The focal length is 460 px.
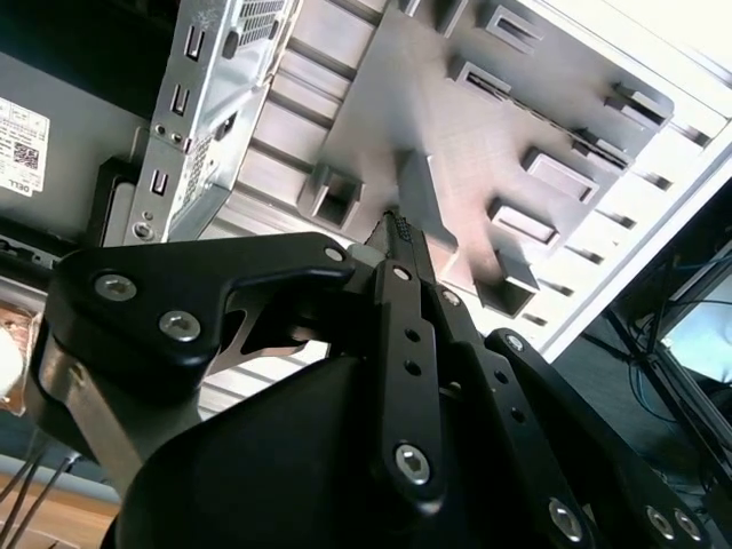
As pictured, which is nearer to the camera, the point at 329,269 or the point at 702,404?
the point at 329,269

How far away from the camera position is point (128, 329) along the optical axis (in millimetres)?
71

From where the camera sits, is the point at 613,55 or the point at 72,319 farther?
the point at 613,55

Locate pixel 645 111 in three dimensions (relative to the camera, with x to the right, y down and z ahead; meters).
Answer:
(0.194, -0.110, 0.310)

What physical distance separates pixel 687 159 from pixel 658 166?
2.2 centimetres

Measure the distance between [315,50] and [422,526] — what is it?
0.32 meters

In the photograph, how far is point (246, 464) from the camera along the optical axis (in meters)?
0.06

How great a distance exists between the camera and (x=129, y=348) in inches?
2.78

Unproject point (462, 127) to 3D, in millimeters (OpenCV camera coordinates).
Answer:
(73, -107, 337)

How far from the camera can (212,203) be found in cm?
33.9

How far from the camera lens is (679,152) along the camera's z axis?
0.35 m

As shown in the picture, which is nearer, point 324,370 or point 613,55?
point 324,370

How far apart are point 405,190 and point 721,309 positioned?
4.546 ft

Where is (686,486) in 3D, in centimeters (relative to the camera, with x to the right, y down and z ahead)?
(139.2, 93.3, 193.5)

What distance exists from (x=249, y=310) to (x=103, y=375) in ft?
0.10

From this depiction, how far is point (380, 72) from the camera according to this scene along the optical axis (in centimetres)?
32.0

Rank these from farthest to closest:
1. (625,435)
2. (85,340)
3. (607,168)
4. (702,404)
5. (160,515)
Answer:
1. (625,435)
2. (702,404)
3. (607,168)
4. (85,340)
5. (160,515)

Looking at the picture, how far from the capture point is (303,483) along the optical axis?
6.4cm

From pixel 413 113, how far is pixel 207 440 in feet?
1.02

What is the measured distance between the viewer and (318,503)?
6.2cm

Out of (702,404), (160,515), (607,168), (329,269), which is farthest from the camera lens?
(702,404)

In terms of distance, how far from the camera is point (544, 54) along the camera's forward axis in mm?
309

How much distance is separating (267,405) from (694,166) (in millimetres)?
408
